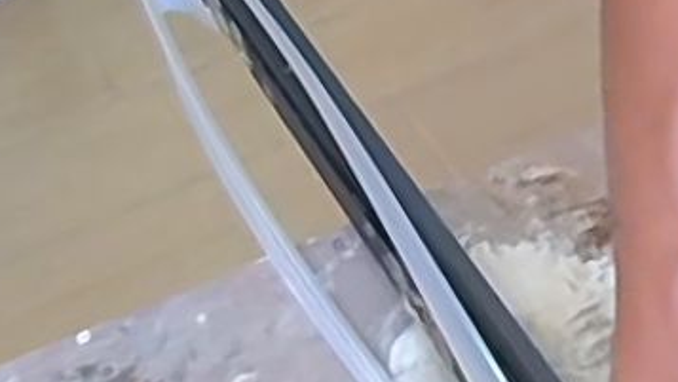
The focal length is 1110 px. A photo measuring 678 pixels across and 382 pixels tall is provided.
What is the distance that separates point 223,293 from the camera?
618mm

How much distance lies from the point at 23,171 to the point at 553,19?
74.8cm

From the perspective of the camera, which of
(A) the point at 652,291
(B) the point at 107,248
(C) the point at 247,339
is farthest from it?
(B) the point at 107,248

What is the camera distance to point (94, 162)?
1455mm

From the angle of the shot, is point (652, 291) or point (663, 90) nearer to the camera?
point (663, 90)

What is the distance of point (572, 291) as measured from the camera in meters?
0.605

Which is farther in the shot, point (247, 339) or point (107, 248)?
point (107, 248)

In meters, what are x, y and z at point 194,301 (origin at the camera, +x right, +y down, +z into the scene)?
(-0.079, 0.060, 0.617)

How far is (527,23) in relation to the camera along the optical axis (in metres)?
1.552

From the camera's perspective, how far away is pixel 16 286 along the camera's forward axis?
1315 millimetres

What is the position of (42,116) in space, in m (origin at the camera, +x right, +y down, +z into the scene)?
(-0.405, -0.102, 1.520)

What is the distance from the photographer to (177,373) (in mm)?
590

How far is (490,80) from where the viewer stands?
148.3 centimetres

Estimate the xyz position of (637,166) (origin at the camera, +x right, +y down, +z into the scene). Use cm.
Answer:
(10.5, -0.9, 39.3)

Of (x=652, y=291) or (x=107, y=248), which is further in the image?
(x=107, y=248)

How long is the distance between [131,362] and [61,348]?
0.039 metres

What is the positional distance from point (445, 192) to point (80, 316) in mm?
756

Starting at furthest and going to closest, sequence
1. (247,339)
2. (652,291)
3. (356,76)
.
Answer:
(356,76)
(247,339)
(652,291)

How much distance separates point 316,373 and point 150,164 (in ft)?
2.968

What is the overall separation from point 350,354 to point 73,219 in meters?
0.865

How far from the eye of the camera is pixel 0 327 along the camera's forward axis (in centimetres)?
127.5

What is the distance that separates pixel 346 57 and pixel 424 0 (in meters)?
0.155

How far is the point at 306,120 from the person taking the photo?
2.133ft
